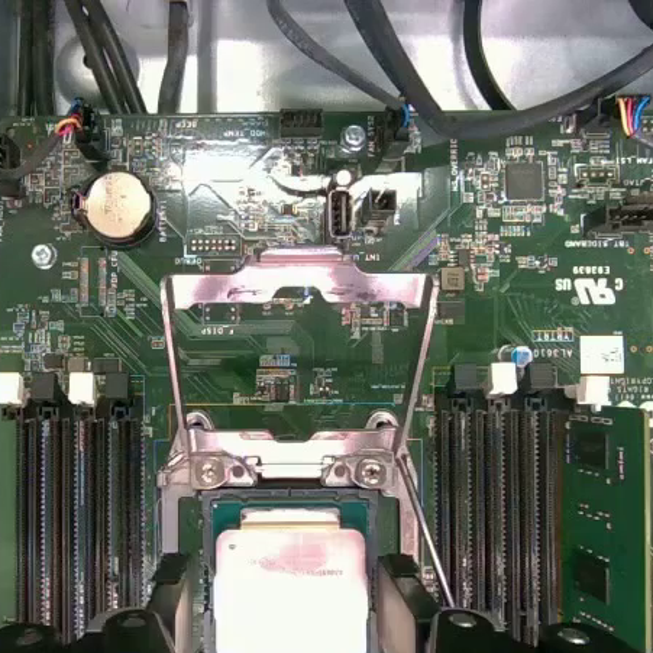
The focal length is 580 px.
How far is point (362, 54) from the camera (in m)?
0.19
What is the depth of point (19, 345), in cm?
17.4
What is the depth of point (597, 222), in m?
0.17
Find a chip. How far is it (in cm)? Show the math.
Location: (521, 174)
Endpoints: (524, 162), (524, 200)
Apparent size = 200 − 162 = 38 px
Real size ≈ 1.2 cm
Depth = focal length × real size / apparent size = 580 × 1.2 / 38 = 18.3 cm
